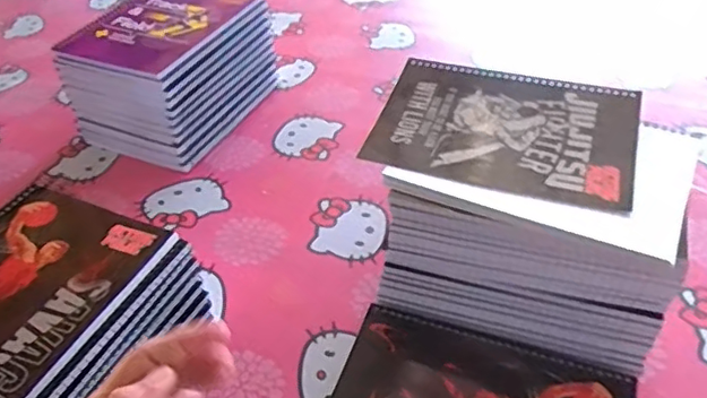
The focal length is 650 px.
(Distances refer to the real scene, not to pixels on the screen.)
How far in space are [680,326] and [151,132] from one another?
20.62 inches

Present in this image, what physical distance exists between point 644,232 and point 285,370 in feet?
0.898

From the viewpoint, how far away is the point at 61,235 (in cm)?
46.6

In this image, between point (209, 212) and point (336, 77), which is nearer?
point (209, 212)

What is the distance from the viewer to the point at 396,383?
1.569 feet

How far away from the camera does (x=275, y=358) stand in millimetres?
512

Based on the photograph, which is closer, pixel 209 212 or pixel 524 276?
pixel 524 276

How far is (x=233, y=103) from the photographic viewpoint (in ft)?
2.430

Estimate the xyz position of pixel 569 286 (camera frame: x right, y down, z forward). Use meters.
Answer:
(0.153, 0.062, 0.482)

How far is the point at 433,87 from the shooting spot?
1.870 ft

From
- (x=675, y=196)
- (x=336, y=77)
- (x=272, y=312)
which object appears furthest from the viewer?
(x=336, y=77)

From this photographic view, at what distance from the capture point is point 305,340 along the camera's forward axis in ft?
1.720

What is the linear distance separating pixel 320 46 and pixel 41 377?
2.016ft

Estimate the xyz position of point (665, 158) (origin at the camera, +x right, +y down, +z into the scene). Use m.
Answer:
(0.227, -0.030, 0.493)

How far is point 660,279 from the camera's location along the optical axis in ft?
1.485

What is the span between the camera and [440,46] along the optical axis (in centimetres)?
88.2

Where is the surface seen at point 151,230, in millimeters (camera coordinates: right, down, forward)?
(-155, 24, 485)

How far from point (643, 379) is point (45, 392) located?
405 millimetres

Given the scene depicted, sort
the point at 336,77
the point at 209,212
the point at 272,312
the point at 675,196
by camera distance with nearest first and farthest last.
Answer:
the point at 675,196 → the point at 272,312 → the point at 209,212 → the point at 336,77

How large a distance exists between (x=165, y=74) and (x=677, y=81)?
23.53 inches

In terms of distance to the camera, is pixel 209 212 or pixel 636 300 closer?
pixel 636 300

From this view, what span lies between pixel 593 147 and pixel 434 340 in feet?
0.624

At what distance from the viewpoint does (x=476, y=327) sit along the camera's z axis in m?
0.512
